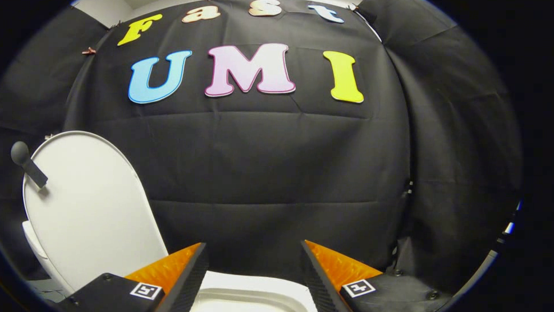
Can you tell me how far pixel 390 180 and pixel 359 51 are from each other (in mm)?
774

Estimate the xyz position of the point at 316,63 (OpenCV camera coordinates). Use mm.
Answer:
(192, -486, 750)

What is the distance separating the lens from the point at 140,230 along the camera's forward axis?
0.37 meters

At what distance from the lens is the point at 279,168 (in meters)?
0.68

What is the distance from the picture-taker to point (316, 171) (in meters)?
0.69

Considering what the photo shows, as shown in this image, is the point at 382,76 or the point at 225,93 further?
the point at 382,76

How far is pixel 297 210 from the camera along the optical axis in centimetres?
66.9

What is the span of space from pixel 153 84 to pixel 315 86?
712mm

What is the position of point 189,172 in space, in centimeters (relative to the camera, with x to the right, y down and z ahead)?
(-32.2, 6.5, 63.6)

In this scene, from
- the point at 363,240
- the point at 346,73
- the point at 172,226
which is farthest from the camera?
the point at 346,73

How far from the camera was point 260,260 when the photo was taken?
0.63 m

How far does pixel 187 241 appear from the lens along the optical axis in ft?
1.97

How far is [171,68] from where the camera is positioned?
670 mm

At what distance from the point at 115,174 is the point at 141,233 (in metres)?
0.20

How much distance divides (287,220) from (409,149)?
71.2cm

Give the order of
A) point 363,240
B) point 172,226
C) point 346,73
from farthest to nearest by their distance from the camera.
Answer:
1. point 346,73
2. point 363,240
3. point 172,226

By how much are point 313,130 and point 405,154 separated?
499mm

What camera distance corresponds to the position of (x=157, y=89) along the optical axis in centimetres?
65.1

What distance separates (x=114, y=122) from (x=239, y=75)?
2.045 feet

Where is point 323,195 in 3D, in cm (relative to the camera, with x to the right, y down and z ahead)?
(18.0, 16.9, 68.7)

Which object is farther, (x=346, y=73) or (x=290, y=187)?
(x=346, y=73)

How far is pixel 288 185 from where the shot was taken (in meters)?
0.68
